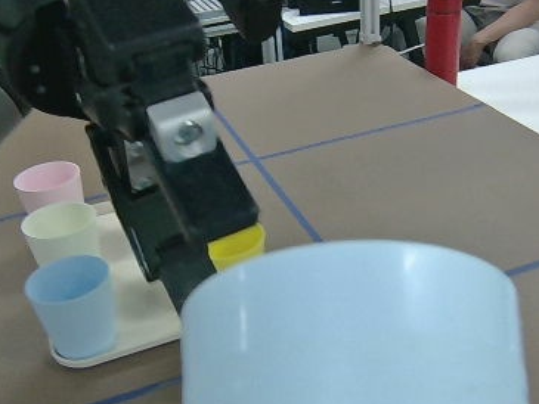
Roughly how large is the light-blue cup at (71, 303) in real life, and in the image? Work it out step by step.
True size ≈ 9.9 cm
Edge pixels: (64, 259), (80, 359)
Size in pixels = √((80 − 64)² + (359 − 259)²) = 101 px
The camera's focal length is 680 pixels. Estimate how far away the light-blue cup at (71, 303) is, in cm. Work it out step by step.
Depth = focal length × true size / size in pixels = 680 × 9.9 / 101 = 66.7 cm
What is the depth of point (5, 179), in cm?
102.3
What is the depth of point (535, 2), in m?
2.415
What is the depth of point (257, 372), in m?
0.112
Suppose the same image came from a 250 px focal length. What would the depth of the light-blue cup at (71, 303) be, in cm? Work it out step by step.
Depth = focal length × true size / size in pixels = 250 × 9.9 / 101 = 24.5 cm
